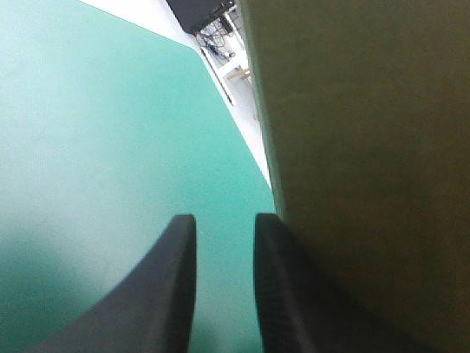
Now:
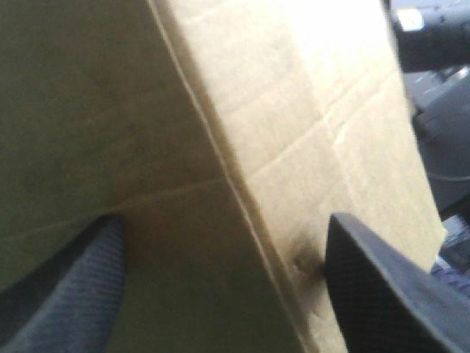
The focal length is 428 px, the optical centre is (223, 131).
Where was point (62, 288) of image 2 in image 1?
on the gripper
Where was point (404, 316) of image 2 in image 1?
on the gripper
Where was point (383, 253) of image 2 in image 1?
on the gripper
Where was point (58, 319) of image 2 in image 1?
on the gripper
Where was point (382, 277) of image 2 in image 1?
on the gripper
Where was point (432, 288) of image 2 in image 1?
on the gripper
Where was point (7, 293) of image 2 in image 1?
on the gripper
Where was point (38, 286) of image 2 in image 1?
on the gripper
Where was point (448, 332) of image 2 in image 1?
on the gripper
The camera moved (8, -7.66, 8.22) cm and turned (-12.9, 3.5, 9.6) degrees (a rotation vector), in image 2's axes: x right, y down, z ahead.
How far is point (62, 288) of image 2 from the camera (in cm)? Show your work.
In image 1: it moves with the camera, so can't triangulate
Depth ~ 8.0 cm
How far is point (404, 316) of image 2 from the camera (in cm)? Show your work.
In image 1: it moves with the camera, so can't triangulate
Depth ~ 7.4 cm
